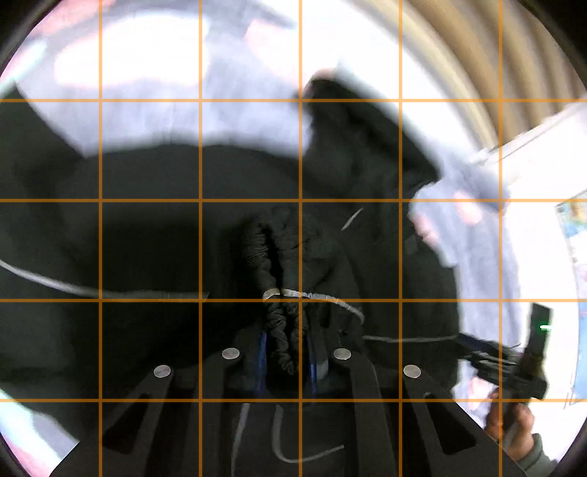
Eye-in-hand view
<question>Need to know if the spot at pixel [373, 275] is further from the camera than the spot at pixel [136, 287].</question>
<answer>Yes.</answer>
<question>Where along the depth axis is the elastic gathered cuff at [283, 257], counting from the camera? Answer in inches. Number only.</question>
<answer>4.9</answer>
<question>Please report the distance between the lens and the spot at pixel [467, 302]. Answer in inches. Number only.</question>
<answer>17.3</answer>
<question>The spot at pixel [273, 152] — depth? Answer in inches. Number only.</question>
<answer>8.0</answer>
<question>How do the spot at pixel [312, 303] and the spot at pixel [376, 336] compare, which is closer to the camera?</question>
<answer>spot at pixel [312, 303]</answer>
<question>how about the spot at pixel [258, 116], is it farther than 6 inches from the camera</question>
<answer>Yes.</answer>
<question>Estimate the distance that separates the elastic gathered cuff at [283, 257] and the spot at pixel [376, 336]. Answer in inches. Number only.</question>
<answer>6.0</answer>
